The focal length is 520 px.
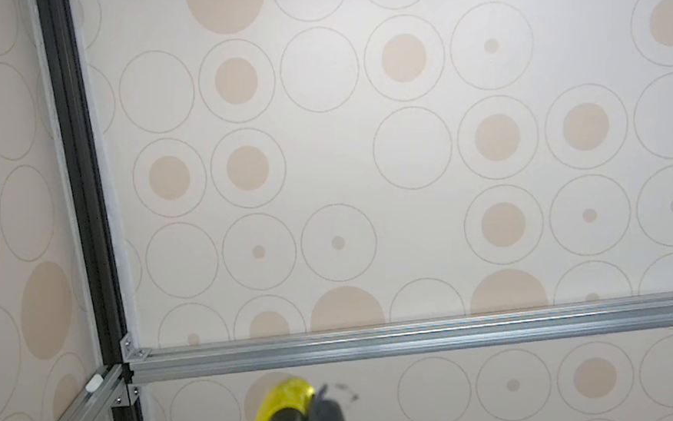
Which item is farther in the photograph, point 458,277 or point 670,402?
point 670,402

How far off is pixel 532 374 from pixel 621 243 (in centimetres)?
21.1

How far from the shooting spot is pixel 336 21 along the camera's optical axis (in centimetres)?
64.0

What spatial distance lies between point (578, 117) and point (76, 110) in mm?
654

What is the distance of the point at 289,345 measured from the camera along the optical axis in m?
0.746

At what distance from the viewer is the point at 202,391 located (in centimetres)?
78.6

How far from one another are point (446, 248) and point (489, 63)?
23.9 centimetres

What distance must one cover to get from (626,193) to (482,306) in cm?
23.4

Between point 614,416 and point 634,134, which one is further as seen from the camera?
point 614,416

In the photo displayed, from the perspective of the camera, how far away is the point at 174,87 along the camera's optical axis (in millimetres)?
664

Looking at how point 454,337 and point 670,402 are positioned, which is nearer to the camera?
point 454,337

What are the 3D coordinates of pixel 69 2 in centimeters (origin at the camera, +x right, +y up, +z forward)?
(-35.3, 25.6, 63.0)

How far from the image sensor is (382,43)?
64.8 centimetres

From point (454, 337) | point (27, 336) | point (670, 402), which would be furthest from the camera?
point (670, 402)

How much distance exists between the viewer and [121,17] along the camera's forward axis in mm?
638

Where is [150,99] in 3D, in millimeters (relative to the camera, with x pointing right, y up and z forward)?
(-253, 141, 668)

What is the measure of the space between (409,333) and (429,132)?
258 millimetres

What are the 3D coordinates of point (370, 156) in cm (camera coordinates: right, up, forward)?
(4.3, 7.1, 69.1)

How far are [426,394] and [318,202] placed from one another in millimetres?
307

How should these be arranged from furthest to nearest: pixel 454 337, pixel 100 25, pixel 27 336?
1. pixel 454 337
2. pixel 100 25
3. pixel 27 336

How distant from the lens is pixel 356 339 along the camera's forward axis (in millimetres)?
742

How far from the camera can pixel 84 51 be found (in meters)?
0.650

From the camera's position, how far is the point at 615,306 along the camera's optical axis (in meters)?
0.736
